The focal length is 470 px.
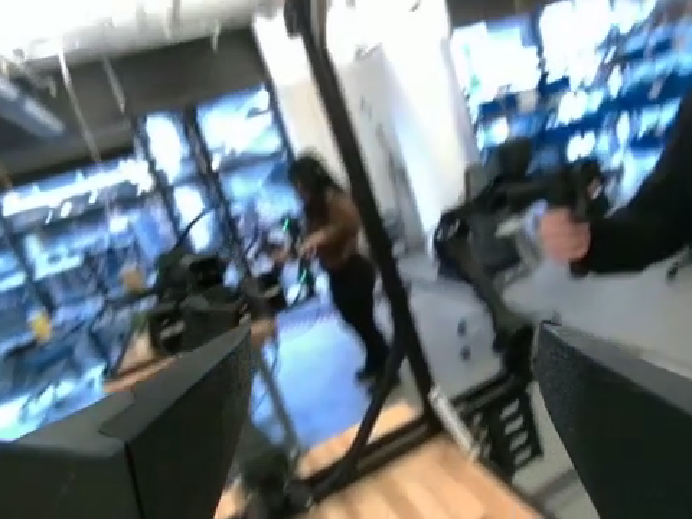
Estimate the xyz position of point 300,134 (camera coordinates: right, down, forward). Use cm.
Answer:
(-42.7, -117.2, 440.8)

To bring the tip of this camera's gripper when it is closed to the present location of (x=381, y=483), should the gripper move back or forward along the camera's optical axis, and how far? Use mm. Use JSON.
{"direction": "forward", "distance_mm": 801}

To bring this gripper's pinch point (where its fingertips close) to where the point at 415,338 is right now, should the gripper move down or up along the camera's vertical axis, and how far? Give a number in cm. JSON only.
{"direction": "down", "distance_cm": 14.0}

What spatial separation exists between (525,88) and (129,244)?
12.515 ft

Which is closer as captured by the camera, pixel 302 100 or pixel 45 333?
pixel 45 333

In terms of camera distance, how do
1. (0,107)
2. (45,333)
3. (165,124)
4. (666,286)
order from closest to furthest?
(0,107), (666,286), (45,333), (165,124)

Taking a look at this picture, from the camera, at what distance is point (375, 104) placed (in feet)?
14.834

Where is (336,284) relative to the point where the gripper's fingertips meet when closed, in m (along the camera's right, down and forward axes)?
(-0.062, 0.120, 2.479)

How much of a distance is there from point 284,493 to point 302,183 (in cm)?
186.7

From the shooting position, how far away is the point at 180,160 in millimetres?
4226

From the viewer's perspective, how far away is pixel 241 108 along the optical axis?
4.378 m

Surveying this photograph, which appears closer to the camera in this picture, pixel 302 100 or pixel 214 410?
pixel 214 410

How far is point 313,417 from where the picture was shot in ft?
9.181

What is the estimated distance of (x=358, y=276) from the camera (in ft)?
8.358

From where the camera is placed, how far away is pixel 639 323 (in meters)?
2.809

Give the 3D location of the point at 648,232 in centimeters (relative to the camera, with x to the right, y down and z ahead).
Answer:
(49.3, -4.3, 75.5)

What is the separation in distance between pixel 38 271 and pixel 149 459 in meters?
4.562

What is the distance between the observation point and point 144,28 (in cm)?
387.1

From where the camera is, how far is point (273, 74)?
4.342 metres

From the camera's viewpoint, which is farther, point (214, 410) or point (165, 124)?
point (165, 124)

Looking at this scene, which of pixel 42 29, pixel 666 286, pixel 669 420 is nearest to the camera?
pixel 669 420

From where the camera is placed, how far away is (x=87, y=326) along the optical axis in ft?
12.839

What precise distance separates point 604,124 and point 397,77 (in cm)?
189.1

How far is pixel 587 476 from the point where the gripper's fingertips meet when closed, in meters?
0.046

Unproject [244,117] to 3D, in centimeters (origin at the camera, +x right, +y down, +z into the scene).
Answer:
(-95.1, -132.8, 438.2)

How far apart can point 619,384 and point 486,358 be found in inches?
119.73

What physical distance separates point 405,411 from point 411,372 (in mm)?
184
